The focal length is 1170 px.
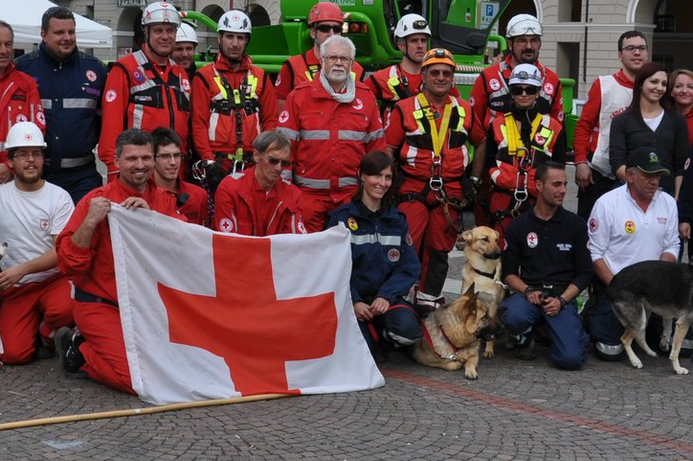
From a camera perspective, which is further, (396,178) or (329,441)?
(396,178)

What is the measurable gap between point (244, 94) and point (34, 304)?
7.69ft

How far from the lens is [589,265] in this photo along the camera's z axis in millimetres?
8144

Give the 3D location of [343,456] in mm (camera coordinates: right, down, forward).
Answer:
(-20, 1105, 5863)

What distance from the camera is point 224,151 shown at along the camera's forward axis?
8789mm

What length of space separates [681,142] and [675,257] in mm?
1007

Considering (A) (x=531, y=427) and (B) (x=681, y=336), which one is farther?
(B) (x=681, y=336)

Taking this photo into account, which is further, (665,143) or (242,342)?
(665,143)

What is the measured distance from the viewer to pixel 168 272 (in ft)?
22.8

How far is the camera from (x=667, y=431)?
6.54 metres

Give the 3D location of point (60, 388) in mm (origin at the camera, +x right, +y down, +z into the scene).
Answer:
(-1679, 925, 6896)

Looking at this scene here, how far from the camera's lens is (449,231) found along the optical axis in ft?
28.1

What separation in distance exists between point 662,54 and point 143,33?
4198 cm

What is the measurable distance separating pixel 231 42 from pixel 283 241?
7.13 ft

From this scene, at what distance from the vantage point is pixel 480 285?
7.59 metres

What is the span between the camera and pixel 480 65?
1349 centimetres

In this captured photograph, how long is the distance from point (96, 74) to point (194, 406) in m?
2.97

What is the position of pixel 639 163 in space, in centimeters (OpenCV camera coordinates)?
(200, -46, 812)

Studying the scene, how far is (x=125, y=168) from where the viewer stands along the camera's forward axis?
275 inches

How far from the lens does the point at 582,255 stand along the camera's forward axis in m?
8.12

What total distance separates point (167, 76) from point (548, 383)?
11.2 ft
